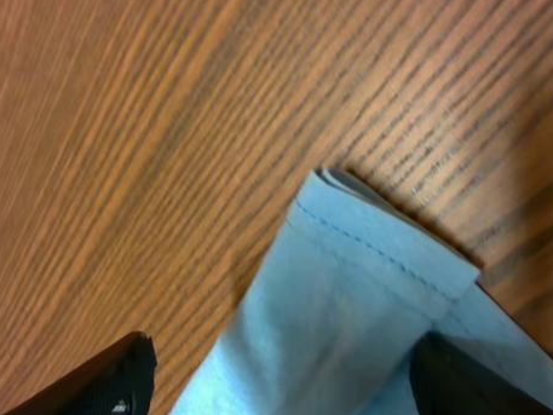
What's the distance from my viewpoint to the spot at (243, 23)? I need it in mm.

approximately 112 mm

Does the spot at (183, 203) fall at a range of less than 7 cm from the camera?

no

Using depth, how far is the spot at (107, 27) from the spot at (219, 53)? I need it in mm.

approximately 52 mm

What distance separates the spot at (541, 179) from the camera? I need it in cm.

approximately 8.1 cm

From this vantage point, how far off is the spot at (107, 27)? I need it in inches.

approximately 5.5 in

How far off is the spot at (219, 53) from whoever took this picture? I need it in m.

approximately 0.117 m

